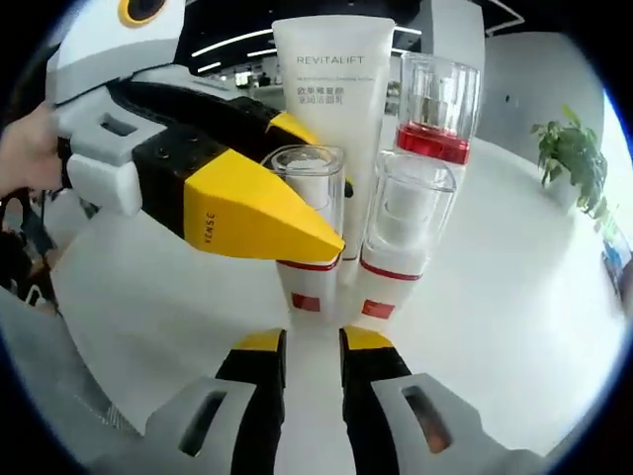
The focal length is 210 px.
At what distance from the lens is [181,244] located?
216 millimetres

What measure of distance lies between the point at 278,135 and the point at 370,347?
0.10m

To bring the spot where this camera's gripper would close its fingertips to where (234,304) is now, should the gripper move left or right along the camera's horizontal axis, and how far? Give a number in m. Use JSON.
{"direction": "left", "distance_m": 0.076}

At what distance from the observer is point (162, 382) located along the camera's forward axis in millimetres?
101

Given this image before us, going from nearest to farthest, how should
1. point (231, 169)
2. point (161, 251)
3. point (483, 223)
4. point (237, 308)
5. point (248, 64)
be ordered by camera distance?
point (231, 169)
point (237, 308)
point (161, 251)
point (483, 223)
point (248, 64)

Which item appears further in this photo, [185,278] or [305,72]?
[185,278]

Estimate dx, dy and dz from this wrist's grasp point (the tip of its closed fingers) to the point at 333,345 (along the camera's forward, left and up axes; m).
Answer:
(0.006, -0.003, -0.021)

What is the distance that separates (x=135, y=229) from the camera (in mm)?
247

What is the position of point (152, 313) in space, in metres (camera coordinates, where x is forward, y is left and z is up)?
(0.147, 0.153, -0.072)

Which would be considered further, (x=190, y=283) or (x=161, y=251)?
(x=161, y=251)

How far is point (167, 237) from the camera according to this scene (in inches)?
8.91

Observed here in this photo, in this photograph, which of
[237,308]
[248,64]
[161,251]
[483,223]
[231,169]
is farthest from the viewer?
[248,64]

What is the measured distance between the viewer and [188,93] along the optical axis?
65mm

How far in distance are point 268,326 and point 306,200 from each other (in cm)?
11.5

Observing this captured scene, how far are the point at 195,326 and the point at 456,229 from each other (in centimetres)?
30.1

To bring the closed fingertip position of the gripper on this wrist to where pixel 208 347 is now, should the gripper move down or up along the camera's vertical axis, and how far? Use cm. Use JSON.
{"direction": "down", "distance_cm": 2.9}

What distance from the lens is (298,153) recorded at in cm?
7.3

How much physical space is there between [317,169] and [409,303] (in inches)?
5.55

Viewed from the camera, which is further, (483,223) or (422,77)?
(483,223)

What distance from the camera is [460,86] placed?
5.8 centimetres

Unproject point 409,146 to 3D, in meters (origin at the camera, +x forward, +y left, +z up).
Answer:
(0.081, -0.044, 0.041)

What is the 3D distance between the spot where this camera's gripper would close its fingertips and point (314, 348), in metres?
0.03

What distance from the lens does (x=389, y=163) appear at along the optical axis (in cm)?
6.7

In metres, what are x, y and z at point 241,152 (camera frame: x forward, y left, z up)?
(0.084, 0.032, 0.038)

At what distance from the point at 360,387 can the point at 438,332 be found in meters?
0.11

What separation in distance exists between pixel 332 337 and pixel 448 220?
0.697 feet

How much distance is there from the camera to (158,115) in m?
0.07
